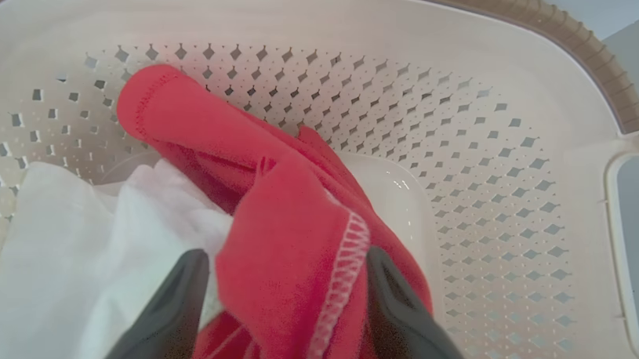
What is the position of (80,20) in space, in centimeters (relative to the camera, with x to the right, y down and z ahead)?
(-9.5, -6.4, 15.1)

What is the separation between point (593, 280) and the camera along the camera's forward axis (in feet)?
0.718

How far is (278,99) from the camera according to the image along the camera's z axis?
9.62 inches

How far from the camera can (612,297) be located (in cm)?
20.9

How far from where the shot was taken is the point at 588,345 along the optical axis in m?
0.209

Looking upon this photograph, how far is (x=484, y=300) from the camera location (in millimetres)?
270

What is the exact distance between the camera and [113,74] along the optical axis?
17.7 centimetres

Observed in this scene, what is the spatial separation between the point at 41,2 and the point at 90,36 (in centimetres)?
2.3

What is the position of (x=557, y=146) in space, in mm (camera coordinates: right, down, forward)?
(139, -18, 238)

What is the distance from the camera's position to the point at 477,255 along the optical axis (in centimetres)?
28.4

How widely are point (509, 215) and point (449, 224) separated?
0.155 feet

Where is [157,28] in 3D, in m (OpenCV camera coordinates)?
(-0.074, -0.069, 0.176)

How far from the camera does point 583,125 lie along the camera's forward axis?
0.224 meters

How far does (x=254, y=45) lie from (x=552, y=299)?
0.225 meters

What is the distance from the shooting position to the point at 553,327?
22.8cm
